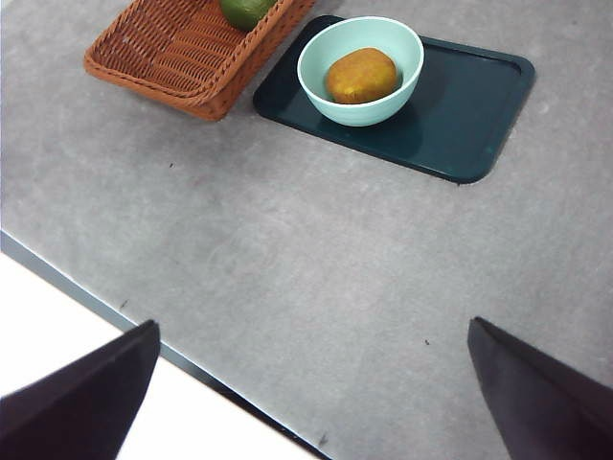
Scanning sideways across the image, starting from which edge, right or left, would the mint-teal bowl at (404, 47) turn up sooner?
Right.
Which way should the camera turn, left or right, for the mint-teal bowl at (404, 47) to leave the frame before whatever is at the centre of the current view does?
Left.
